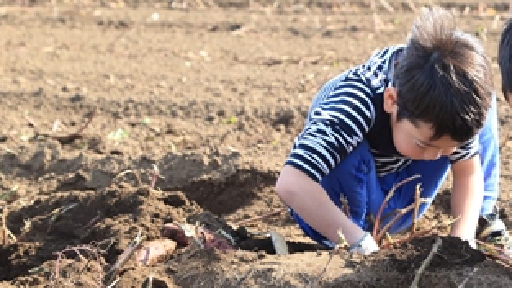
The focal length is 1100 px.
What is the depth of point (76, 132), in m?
5.020
